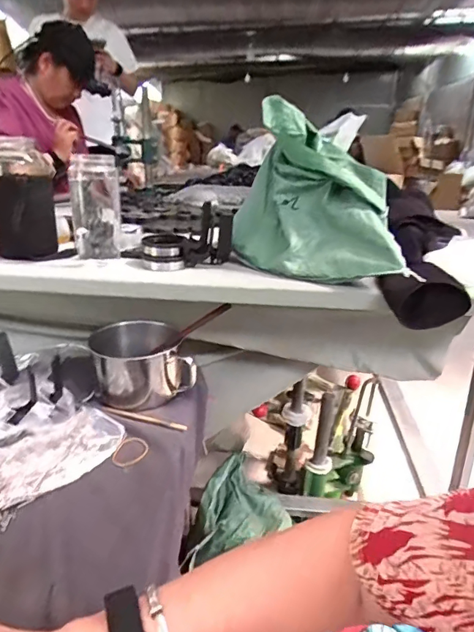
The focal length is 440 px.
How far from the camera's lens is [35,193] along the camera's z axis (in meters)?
0.658

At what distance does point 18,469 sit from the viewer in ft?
1.649

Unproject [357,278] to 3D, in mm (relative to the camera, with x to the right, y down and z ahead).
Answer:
(157, -49, 577)

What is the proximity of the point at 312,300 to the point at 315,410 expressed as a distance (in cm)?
87.3

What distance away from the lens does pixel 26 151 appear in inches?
25.42

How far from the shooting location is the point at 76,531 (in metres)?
0.441

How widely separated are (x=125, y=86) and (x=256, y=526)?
6.587 ft

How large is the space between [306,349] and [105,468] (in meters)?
0.373

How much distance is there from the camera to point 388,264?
0.551 m

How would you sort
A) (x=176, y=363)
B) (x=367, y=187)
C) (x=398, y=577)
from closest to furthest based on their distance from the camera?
(x=398, y=577) → (x=367, y=187) → (x=176, y=363)

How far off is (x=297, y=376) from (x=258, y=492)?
25.5 centimetres

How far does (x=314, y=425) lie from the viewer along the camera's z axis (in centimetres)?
136.3

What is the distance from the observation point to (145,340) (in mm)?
712

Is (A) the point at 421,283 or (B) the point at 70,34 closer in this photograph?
(A) the point at 421,283

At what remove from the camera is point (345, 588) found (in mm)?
305

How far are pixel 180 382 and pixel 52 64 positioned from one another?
1213 millimetres

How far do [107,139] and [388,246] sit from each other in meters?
1.201

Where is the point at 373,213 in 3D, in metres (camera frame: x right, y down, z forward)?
(0.176, -0.132, 0.571)

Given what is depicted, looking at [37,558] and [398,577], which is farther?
[37,558]

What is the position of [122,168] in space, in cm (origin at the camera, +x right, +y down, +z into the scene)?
(-39.7, -51.2, 153.6)

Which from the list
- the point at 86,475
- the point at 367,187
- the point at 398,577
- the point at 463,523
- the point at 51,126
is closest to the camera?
the point at 463,523

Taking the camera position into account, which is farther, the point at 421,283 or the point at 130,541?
the point at 421,283

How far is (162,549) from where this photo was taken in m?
0.455
